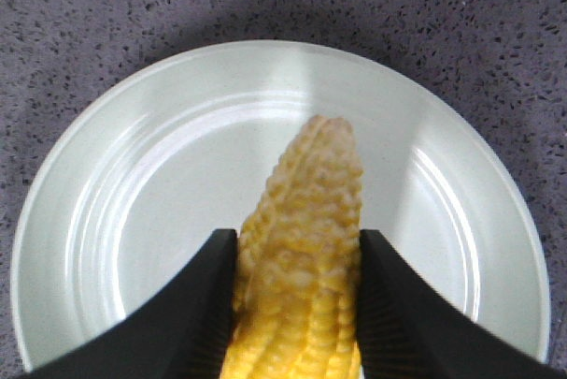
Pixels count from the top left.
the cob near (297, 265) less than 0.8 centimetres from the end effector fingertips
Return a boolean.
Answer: false
